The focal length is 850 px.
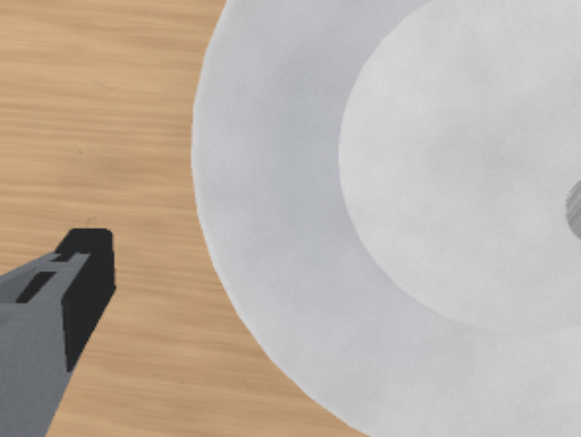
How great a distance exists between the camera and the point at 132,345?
33.7 centimetres

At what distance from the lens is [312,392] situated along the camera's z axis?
301 millimetres

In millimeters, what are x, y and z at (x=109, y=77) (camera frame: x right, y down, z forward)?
(-63, -50, 302)

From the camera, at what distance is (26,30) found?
0.303 meters

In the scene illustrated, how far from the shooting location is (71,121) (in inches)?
12.24

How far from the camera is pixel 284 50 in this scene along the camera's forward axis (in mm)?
271

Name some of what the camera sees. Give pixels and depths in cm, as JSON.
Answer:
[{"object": "plate", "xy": [507, 87], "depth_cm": 26.9}]

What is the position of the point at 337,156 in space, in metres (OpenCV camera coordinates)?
(0.016, -0.021, 0.289)

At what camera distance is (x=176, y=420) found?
0.344 m

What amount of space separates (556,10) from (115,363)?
21.0cm

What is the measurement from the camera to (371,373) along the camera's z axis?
301mm

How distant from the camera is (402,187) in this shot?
0.944 ft
